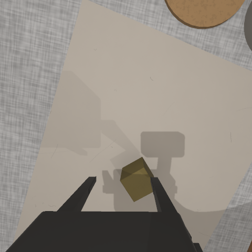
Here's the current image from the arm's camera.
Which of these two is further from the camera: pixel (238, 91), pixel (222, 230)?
pixel (222, 230)

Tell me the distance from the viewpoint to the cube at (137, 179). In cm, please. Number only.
14.4

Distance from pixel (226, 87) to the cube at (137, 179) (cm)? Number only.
15.7

